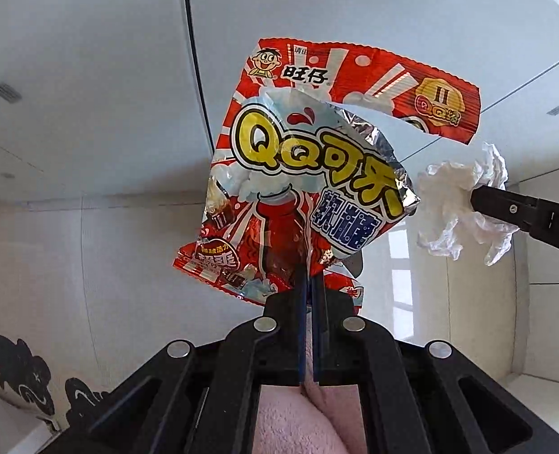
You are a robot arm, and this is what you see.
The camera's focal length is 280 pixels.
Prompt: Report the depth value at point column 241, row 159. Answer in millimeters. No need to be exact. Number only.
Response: 104

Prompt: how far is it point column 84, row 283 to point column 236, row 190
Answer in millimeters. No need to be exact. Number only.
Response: 822

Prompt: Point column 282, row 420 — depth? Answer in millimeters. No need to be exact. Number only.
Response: 360

